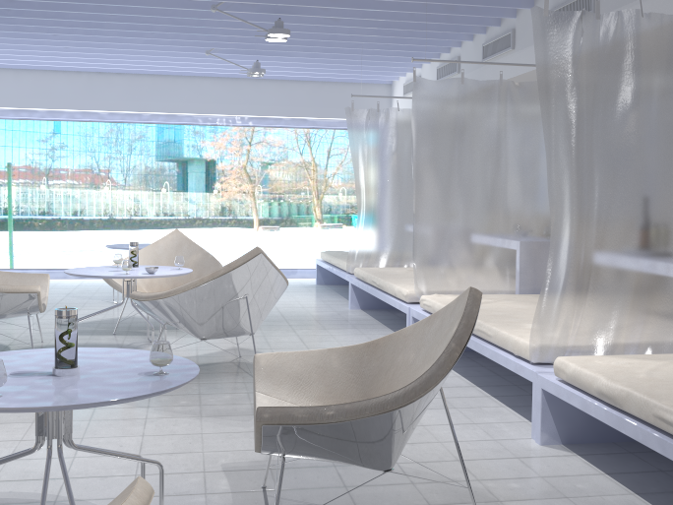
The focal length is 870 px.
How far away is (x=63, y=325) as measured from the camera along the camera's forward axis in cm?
246

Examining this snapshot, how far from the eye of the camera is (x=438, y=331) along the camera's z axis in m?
2.92

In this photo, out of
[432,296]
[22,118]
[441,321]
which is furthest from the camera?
[22,118]

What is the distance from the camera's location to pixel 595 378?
10.6 ft

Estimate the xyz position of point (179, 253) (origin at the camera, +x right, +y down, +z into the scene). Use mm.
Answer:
(-1257, 7, 7037)

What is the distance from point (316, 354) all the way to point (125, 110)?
7.82 metres

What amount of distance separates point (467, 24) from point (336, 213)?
5.90 m

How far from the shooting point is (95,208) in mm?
12117

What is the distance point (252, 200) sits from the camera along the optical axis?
12.5 m

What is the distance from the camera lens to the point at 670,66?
12.4 feet

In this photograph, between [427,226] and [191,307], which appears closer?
[191,307]

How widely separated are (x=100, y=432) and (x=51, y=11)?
4.19 meters

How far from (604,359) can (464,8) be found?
12.7ft

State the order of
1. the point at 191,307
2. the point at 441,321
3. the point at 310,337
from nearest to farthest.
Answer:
the point at 441,321
the point at 191,307
the point at 310,337

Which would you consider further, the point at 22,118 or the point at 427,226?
the point at 22,118

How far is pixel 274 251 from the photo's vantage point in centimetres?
1257

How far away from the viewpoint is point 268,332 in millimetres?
6686

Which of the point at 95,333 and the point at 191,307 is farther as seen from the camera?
the point at 95,333

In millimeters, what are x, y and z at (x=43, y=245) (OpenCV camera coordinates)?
(-3997, -96, 12033)

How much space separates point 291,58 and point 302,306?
2761 millimetres

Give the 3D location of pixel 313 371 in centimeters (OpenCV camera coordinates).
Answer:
(-8, 43, 318)

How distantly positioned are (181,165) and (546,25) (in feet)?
30.0

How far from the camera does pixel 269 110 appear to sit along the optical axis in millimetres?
10657
